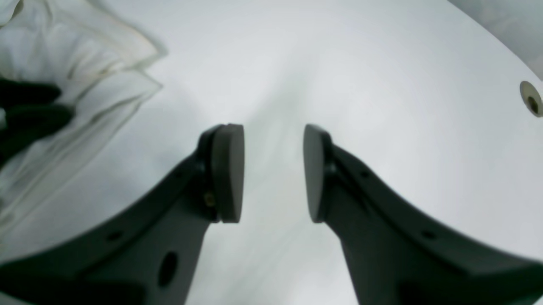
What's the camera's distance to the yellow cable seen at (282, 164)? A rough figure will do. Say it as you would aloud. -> Not in frame
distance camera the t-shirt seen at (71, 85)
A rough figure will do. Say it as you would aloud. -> Two hundred twenty-nine millimetres
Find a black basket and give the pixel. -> Not visible
